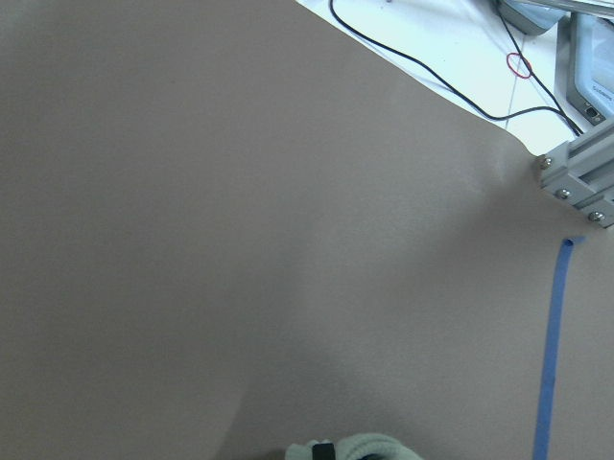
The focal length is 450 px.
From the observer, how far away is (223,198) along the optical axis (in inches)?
8.97

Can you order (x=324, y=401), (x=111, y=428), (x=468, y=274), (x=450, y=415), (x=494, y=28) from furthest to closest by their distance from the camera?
1. (x=494, y=28)
2. (x=468, y=274)
3. (x=450, y=415)
4. (x=324, y=401)
5. (x=111, y=428)

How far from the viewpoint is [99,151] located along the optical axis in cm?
21.3

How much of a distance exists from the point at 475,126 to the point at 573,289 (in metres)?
0.131

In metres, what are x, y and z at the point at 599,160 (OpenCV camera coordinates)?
(0.191, -0.047, 0.291)

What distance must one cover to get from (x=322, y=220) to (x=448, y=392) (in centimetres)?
11.2

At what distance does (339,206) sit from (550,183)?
0.169 meters

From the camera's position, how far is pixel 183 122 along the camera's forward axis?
23.7 centimetres

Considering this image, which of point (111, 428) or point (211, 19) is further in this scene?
point (211, 19)

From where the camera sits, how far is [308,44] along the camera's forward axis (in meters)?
0.294

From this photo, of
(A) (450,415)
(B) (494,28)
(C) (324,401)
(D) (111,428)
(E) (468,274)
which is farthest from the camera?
(B) (494,28)

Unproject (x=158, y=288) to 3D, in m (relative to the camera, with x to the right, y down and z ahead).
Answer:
(-0.066, 0.025, 0.199)

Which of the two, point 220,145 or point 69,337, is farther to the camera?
point 220,145

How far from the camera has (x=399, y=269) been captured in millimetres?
251

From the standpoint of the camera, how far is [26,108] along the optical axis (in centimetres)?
20.8

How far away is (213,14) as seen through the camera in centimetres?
27.4

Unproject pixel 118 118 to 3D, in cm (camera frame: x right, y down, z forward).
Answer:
(-9.5, -5.8, 22.4)

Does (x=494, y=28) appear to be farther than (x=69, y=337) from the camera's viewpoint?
Yes

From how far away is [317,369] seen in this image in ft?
0.690

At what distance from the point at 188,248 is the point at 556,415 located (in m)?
0.225

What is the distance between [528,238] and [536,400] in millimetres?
105

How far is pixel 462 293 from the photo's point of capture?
0.262 meters

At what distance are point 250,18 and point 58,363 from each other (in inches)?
8.92
